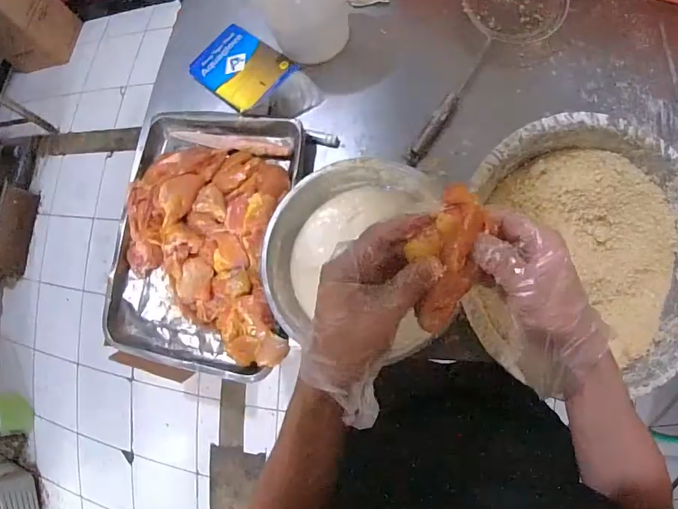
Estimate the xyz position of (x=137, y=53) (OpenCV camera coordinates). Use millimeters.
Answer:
(-939, -886, 1791)

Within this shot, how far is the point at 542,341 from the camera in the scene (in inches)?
12.71

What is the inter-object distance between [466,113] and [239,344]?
46.1 centimetres

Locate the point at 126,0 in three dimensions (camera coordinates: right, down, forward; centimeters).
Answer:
(-108.2, -120.7, 181.9)

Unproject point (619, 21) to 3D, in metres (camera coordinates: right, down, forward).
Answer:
(0.474, -0.404, 0.605)

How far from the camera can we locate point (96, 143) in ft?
5.88

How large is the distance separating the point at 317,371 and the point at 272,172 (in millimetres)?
364

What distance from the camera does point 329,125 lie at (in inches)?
26.14

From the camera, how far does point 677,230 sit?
0.49 m

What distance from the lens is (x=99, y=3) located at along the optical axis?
1.85m

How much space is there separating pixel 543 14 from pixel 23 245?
2199 mm

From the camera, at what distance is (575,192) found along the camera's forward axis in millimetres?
528

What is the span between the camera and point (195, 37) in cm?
71.9

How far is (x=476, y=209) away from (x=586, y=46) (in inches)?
20.43

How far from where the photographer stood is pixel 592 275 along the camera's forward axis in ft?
1.70

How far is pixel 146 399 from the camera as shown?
1562 millimetres
